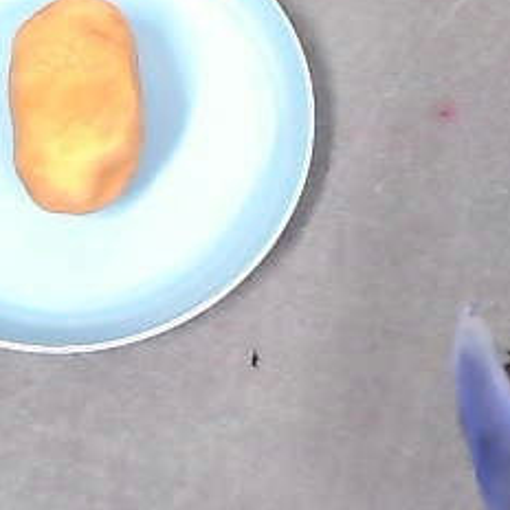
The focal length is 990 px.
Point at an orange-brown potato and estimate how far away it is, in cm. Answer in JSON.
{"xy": [75, 91], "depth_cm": 36.9}
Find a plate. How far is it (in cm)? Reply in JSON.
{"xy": [12, 275], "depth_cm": 40.0}
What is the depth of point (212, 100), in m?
0.423
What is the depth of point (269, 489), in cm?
36.7
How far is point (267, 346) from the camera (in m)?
0.387
